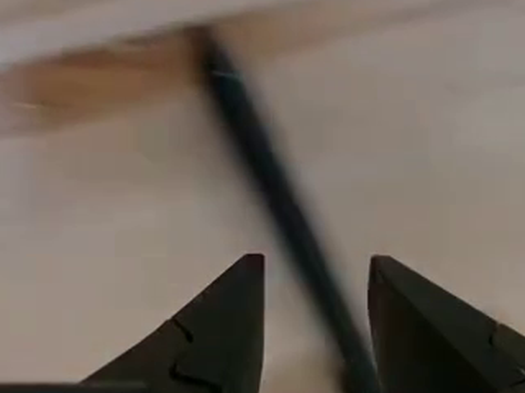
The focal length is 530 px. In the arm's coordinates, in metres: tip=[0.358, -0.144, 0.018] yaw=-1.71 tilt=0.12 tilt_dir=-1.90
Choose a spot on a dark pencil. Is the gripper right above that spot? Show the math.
Dark pencil: at (281, 216)
Where the gripper would land: (303, 223)
Error right in the image ≈ -0.006 m
Error up in the image ≈ 0.002 m
Image right, in the arm's axes = (cos(yaw), sin(yaw)) = (cos(-1.71), sin(-1.71)) = (-0.139, -0.990)
Image up, in the arm's axes = (-sin(yaw), cos(yaw)) = (0.990, -0.139)
Move = error right · image right + error up · image up = -0.006 · (-0.139, -0.990) + 0.002 · (0.990, -0.139) = (0.003, 0.006) m
New position = tip + move = (0.358, -0.144) + (0.003, 0.006) = (0.361, -0.138) m
Length of the move = √(0.003² + 0.006²) = 0.007 m
Lined up (within 0.02 m)? 0.007 < 0.02, so yes
